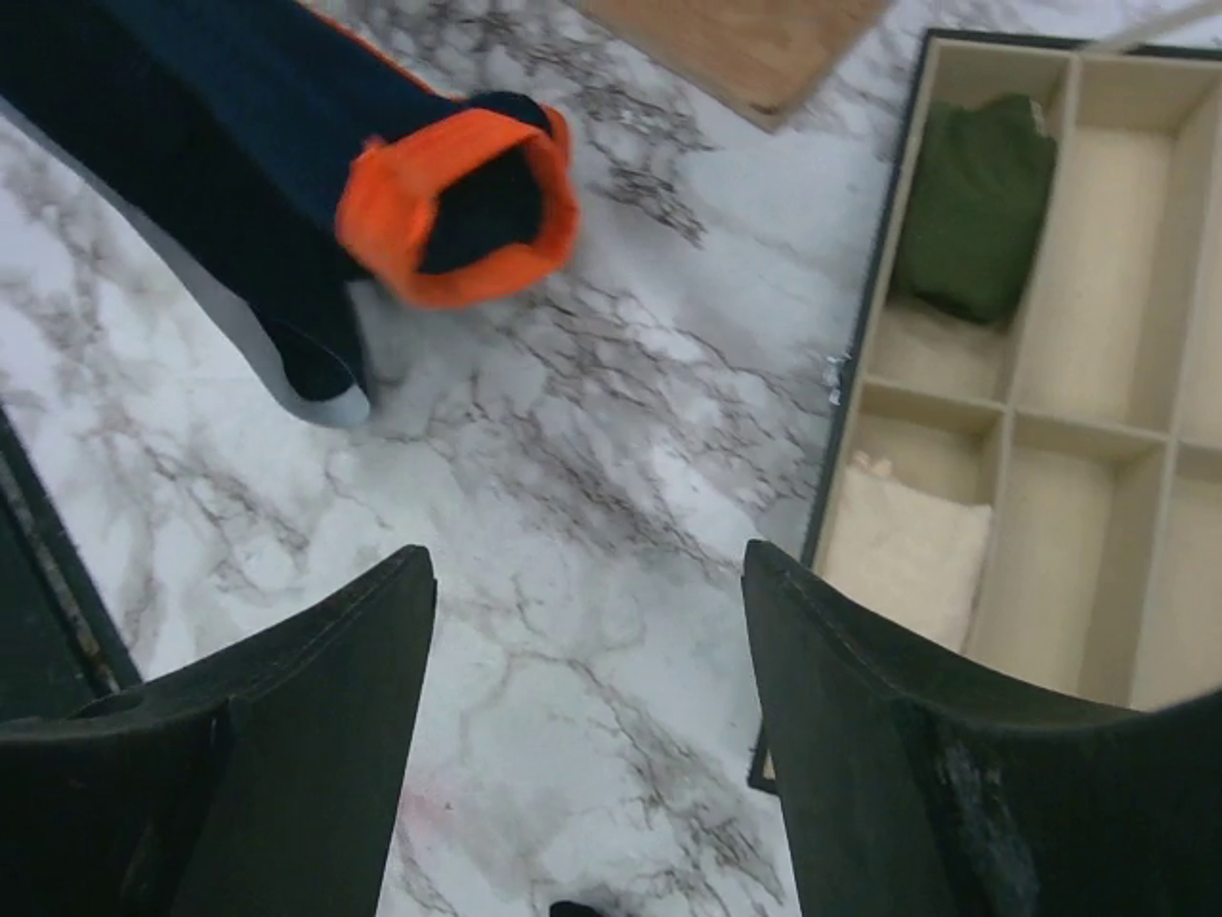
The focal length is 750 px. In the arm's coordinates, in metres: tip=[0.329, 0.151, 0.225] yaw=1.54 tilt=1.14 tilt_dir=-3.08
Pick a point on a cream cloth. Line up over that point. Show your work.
Cream cloth: at (905, 554)
Where the gripper would land: (690, 617)
Gap right in the picture ≈ 0.089 m
Gap up in the picture ≈ 0.019 m
Picture right, in the arm's axes = (cos(yaw), sin(yaw)) = (cos(1.54), sin(1.54)) = (0.031, 1.000)
Picture up, in the arm's axes = (-sin(yaw), cos(yaw)) = (-1.000, 0.031)
Move = gap right · picture right + gap up · picture up = 0.089 · (0.031, 1.000) + 0.019 · (-1.000, 0.031) = (-0.016, 0.090) m
Target = tip + move = (0.329, 0.151) + (-0.016, 0.090) = (0.313, 0.241) m
Length of the move = √((-0.016)² + 0.090²) = 0.091 m
Lined up before the move (within 0.02 m)? 0.091 ≥ 0.02, so no
